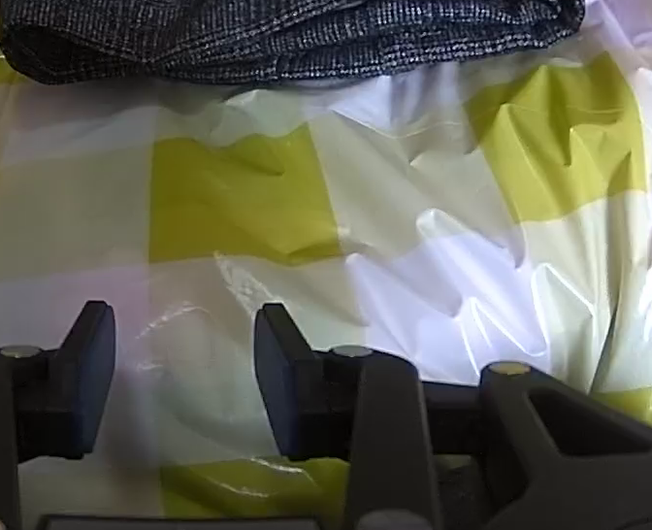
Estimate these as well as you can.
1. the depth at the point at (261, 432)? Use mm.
Close to 173 millimeters.
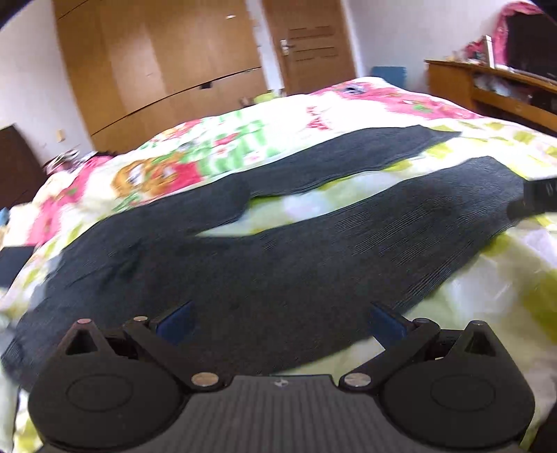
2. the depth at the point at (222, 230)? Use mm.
Close to 332 millimeters.
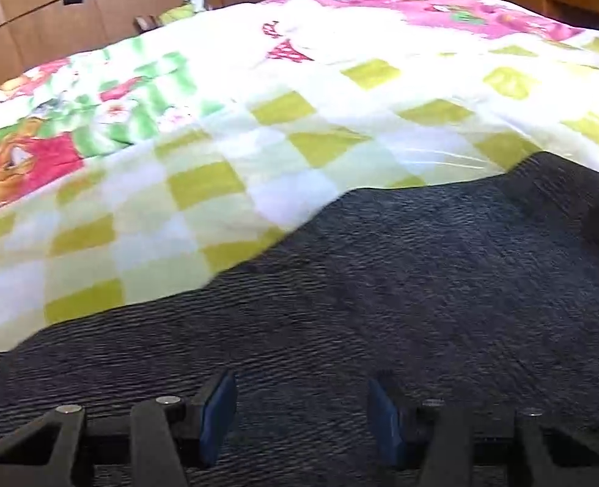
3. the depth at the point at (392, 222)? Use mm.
Close to 241 millimeters.
